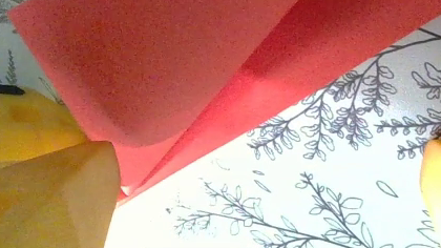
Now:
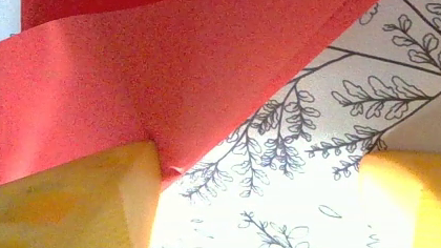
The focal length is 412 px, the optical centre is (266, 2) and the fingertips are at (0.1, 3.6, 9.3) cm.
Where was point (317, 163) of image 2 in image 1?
[384, 139]
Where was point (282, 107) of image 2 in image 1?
[361, 79]
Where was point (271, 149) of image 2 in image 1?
[342, 117]
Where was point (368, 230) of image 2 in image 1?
[421, 215]
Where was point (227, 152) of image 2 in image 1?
[300, 113]
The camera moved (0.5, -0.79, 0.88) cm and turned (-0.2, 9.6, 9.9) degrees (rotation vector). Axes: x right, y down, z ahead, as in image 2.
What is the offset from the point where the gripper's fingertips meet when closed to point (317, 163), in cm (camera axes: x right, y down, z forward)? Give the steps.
Same point in image 1: (384, 139)
Lens distortion: small
With the camera's turn undone = (384, 139) rotated by (0.2, -9.6, -9.9) degrees = (333, 117)
Disparity in y = 117 - 163 = -46 px
Pixels from centre = 117 - 2 = 115 px
Depth = (focal length × move down - pixels from centre × move ahead) / disparity = (412 × (-0.79) - 115 × 0.88) / (-46) = (-325.48 - 101.2) / (-46) = -426.68 / (-46) = 9.3 cm
Right of the camera = (x - centre x) × depth / focal length = (317 - 266) × 9.3 / 412 = 1.2 cm
Down from the camera = (y - centre y) × depth / focal length = (163 - 2) × 9.3 / 412 = 3.6 cm
Offset = (right, down, depth) - fingertips = (1.2, 3.6, 9.3) - (0.1, 3.6, 9.3) = (1.1, 0.0, 0.0) cm
Between the fingers? yes
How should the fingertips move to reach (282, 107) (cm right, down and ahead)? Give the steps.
Same point in image 1: (361, 79)
Lens distortion: small
With the camera's turn undone = (361, 79) rotated by (0.2, -9.6, -9.9) degrees = (302, 64)
Disparity in y = 64 - 107 = -43 px
Pixels from centre = 64 - 2 = 62 px
Depth = (focal length × move down - pixels from centre × move ahead) / disparity = (412 × (-0.79) - 62 × 0.88) / (-43) = (-325.48 - 54.56) / (-43) = -380.04 / (-43) = 8.8 cm
Right of the camera = (x - centre x) × depth / focal length = (282 - 266) × 8.8 / 412 = 0.3 cm
Down from the camera = (y - centre y) × depth / focal length = (107 - 2) × 8.8 / 412 = 2.2 cm
Offset = (right, down, depth) - fingertips = (0.3, 2.2, 8.8) - (0.1, 3.6, 9.3) = (0.2, -1.4, -0.5) cm
Between the fingers? maybe
